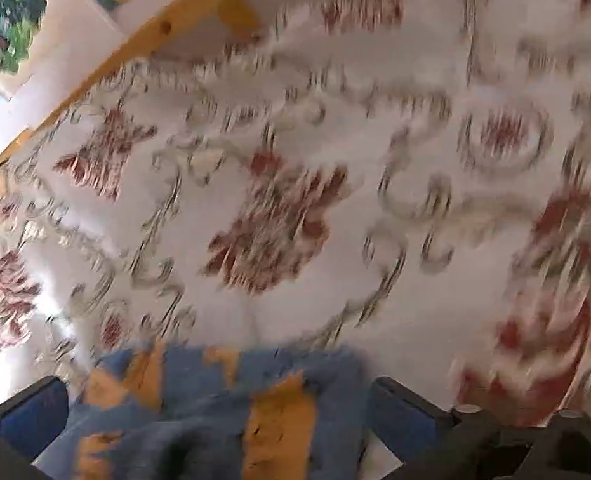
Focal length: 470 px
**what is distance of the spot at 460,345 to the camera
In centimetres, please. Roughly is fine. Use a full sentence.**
From the viewpoint of this photo, the spot at 460,345 is 20 cm away.

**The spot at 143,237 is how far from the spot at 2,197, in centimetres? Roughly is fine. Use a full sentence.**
The estimated distance from the spot at 143,237 to the spot at 2,197 is 33 cm.

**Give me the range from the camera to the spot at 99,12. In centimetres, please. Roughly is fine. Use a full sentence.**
Along the camera's viewing axis, the spot at 99,12 is 75 cm out.

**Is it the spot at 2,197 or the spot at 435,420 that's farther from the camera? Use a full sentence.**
Depth comparison of the spot at 2,197 and the spot at 435,420: the farther is the spot at 2,197.

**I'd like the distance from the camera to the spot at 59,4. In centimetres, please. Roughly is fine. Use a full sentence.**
The camera sees the spot at 59,4 at a depth of 73 cm.

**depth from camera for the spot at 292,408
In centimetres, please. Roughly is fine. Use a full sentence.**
The distance from the camera to the spot at 292,408 is 22 cm.

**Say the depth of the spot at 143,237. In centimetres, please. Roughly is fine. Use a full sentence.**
The distance between the camera and the spot at 143,237 comes out to 52 cm.

